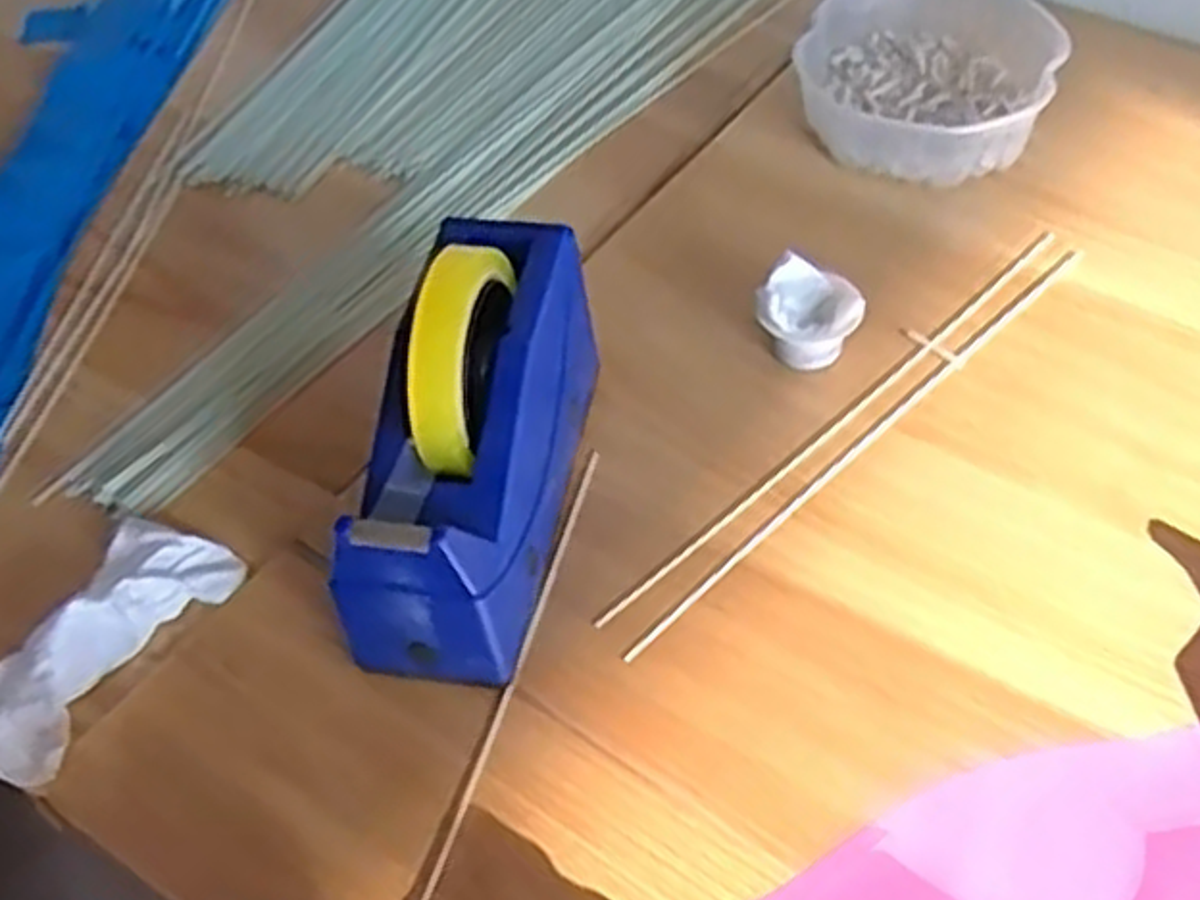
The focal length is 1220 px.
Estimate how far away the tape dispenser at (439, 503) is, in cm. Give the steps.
Edge pixels: (527, 222), (407, 676)
True span ≈ 20.8 cm
Span in pixels = sqrt((527 - 407)^2 + (676 - 222)^2) = 470 px
Distance from the camera = focal length * true span / span in pixels = 1220 * 20.8 / 470 = 54.0 cm
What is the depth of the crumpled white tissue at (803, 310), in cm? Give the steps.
Edge pixels: (758, 286), (844, 344)
True span ≈ 5.4 cm
Span in pixels = sqrt((844 - 758)^2 + (344 - 286)^2) = 104 px
Distance from the camera = focal length * true span / span in pixels = 1220 * 5.4 / 104 = 63.3 cm
